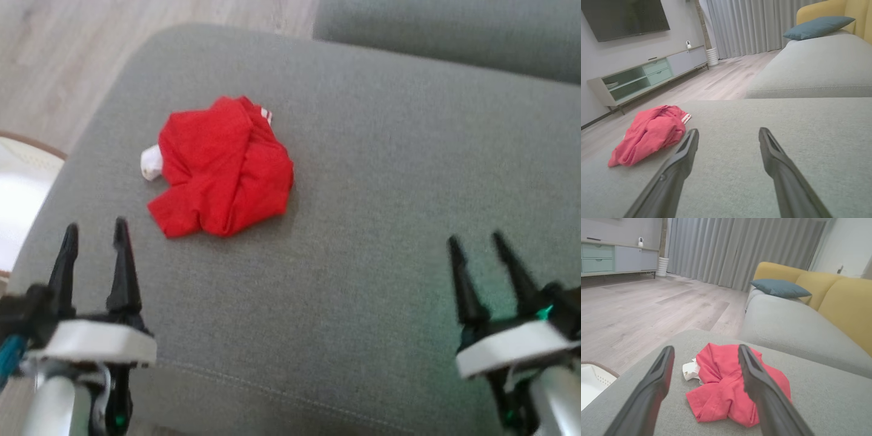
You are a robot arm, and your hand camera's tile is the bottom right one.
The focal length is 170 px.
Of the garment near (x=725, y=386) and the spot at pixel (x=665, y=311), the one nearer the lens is the garment near (x=725, y=386).
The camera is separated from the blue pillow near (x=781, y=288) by 5.7 feet.
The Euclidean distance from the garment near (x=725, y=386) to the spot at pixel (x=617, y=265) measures 7.8 feet.
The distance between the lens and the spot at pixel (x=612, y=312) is 4.2 feet.
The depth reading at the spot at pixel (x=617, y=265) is 6.4 feet.
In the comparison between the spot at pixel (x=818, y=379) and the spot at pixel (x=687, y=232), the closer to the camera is the spot at pixel (x=818, y=379).
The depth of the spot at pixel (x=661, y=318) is 4.7 feet.
